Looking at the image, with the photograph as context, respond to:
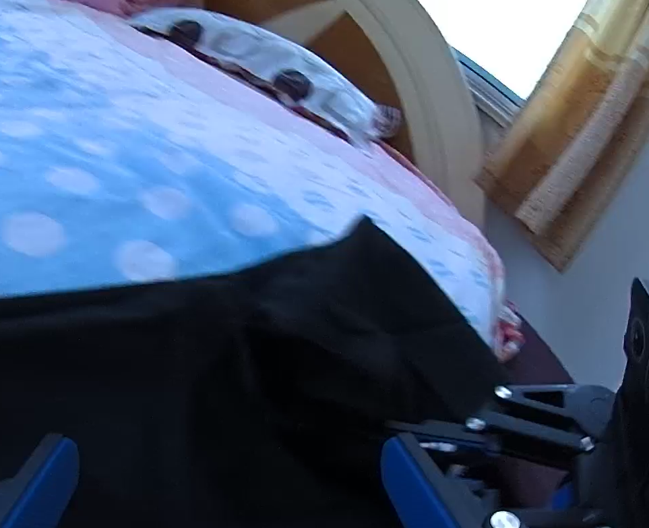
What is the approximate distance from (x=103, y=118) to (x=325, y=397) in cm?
28.2

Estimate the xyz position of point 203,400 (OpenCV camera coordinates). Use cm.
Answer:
(-4.3, 5.0, 14.0)

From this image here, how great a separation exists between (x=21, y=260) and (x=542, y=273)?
1180 millimetres

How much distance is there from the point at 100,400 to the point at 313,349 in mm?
86

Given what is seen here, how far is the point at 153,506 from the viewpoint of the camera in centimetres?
9.9

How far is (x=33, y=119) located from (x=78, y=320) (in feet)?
0.66

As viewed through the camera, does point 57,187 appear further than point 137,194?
No

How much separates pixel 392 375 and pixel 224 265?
106 millimetres

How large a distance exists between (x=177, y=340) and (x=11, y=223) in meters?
0.10

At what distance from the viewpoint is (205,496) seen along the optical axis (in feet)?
0.37

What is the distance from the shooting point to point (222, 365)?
15.7 centimetres

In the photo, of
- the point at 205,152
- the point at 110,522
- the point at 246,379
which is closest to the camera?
the point at 110,522

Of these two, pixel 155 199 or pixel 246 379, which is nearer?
pixel 246 379

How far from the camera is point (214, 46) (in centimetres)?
77.7

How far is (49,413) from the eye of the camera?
97 millimetres

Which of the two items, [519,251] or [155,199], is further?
[519,251]

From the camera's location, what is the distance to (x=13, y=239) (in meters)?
0.14

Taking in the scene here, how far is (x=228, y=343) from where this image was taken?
0.544ft

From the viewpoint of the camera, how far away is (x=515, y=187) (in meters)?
0.96

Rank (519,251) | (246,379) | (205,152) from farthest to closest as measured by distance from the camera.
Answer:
(519,251) > (205,152) > (246,379)

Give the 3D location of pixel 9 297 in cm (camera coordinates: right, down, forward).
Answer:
(-10.8, 0.9, 11.3)

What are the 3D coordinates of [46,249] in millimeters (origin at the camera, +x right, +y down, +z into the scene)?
(-119, -10, 150)

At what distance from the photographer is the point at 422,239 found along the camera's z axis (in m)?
0.39
